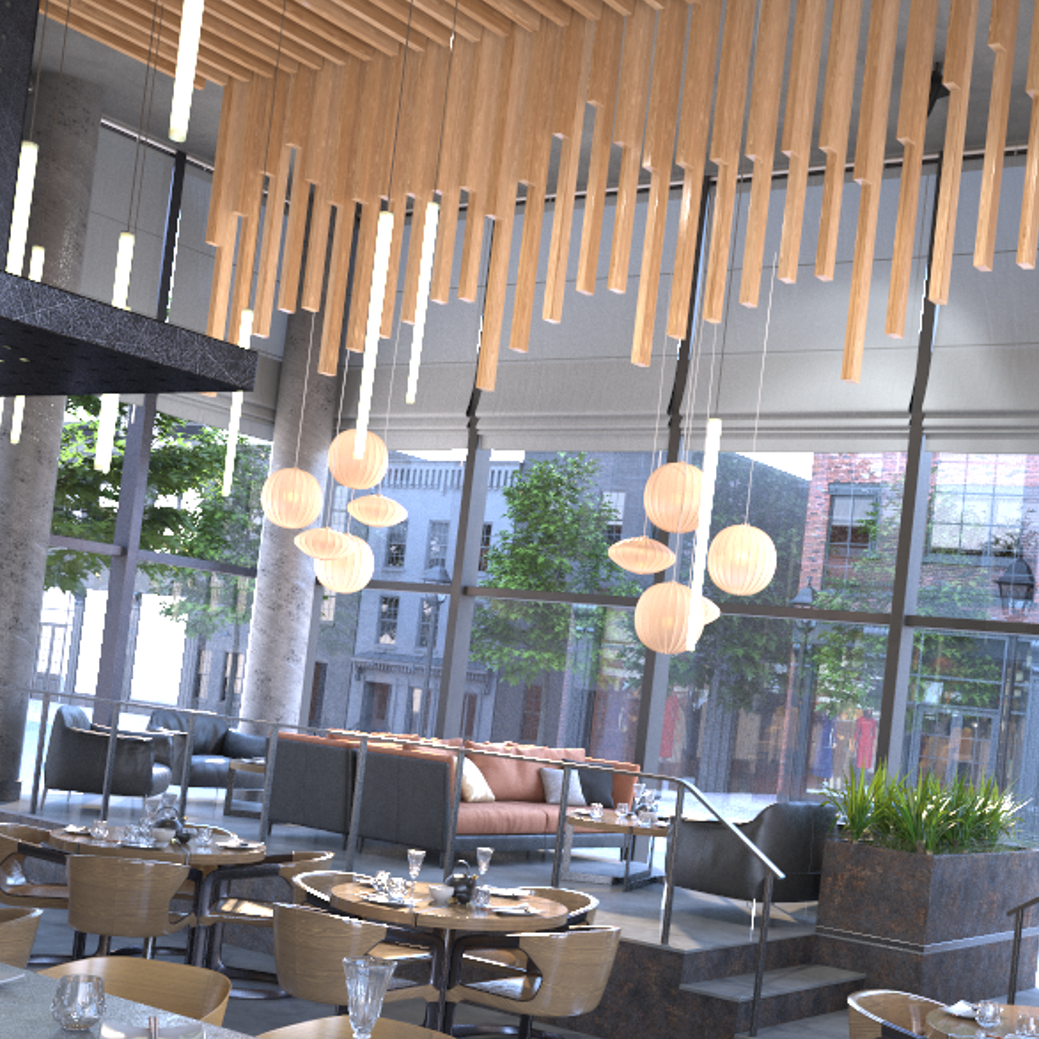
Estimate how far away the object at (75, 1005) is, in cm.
273.4
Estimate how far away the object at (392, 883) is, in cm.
754.3
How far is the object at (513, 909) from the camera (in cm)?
710.5
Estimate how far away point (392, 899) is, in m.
7.02
